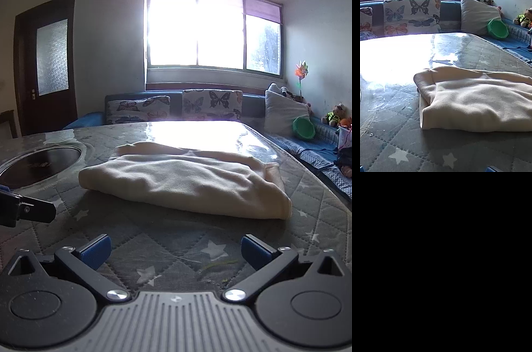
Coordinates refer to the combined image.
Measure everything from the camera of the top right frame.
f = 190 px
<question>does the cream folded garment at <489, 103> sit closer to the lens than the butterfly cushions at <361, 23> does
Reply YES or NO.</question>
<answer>YES</answer>
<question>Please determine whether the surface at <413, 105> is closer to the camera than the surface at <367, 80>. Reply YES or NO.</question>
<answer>YES</answer>
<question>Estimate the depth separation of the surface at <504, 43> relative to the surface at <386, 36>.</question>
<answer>About 263 millimetres</answer>
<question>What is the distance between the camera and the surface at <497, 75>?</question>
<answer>About 374 millimetres</answer>
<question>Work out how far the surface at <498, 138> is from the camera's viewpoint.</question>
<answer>About 249 millimetres</answer>
